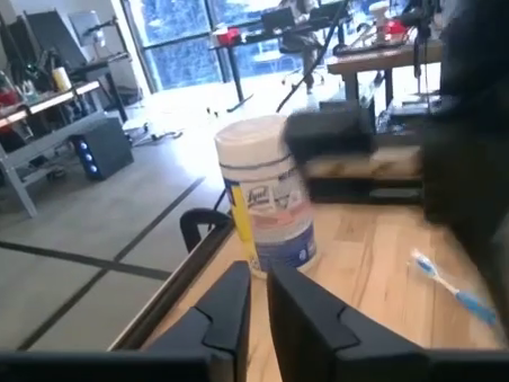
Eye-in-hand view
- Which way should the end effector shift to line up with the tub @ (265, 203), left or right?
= right
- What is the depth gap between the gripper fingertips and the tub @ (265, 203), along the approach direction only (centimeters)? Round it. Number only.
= 33
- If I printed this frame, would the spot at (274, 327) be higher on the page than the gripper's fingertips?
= no
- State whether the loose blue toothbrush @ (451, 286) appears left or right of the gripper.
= right
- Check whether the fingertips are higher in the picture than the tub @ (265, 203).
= no
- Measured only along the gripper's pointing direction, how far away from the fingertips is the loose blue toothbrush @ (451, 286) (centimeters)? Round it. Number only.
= 27
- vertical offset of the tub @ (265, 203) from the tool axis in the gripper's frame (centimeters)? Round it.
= down 9
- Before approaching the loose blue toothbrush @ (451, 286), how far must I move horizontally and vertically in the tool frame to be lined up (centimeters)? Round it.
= right 25; down 18
